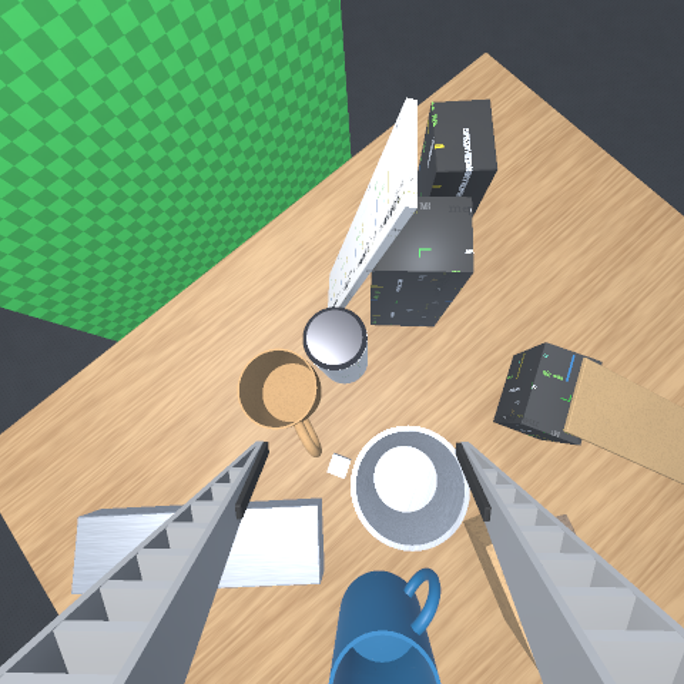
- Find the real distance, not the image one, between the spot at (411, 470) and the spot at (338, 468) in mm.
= 78
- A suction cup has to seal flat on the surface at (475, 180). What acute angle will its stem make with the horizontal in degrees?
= 0
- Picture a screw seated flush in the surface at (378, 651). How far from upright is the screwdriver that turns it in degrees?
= 0
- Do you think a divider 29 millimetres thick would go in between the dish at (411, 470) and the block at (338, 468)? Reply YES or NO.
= NO
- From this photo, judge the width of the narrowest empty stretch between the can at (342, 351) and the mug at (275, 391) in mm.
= 6
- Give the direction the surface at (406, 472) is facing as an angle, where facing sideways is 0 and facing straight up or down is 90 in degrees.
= 90
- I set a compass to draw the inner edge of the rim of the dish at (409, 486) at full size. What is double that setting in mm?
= 104
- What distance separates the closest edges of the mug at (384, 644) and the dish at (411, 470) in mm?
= 17
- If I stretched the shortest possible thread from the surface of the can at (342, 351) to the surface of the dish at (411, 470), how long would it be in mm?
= 61
